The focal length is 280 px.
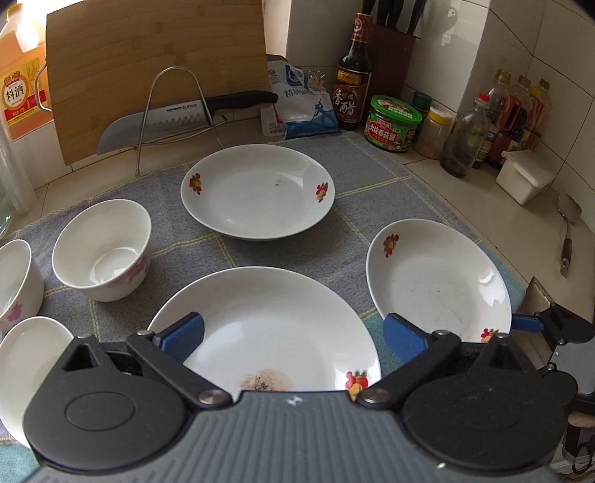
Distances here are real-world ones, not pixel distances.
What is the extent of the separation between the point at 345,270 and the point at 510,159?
0.478m

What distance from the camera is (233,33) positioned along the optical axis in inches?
13.39

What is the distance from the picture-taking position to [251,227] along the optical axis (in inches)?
12.20

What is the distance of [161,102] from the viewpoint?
1.088 ft

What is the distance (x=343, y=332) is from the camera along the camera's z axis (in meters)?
0.220

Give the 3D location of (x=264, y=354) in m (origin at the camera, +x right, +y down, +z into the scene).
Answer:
(-0.024, 0.086, 0.216)

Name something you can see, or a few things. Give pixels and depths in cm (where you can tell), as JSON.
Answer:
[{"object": "spoon", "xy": [567, 238]}, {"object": "cutting board", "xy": [156, 67], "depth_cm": 30.3}]

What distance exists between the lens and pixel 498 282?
26.1 centimetres

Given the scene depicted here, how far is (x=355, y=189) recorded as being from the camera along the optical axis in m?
0.384

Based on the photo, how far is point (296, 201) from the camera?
34.5 centimetres

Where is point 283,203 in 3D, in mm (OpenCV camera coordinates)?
(-14, -58, 341)

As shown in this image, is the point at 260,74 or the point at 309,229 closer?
the point at 309,229

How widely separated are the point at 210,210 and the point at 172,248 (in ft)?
0.221

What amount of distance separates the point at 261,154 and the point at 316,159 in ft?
0.324

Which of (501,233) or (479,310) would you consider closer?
(479,310)

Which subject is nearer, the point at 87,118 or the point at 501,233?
the point at 87,118

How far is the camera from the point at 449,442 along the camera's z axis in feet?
0.128

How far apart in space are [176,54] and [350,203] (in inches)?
13.55
